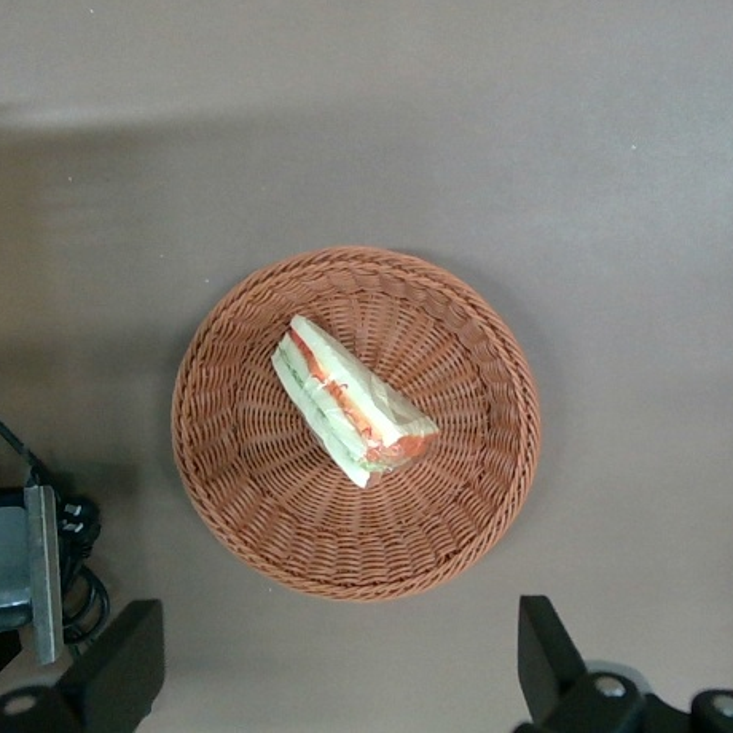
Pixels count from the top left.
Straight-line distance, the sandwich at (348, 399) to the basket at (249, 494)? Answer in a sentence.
As the crow flies, the sandwich to the basket is 165 millimetres.
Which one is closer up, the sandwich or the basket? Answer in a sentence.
The sandwich and the basket differ in depth, and the closer of them is the sandwich.
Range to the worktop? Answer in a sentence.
The worktop lies at roughly 496 millimetres from the camera.
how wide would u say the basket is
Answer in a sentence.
The true width of the basket is 289 millimetres.
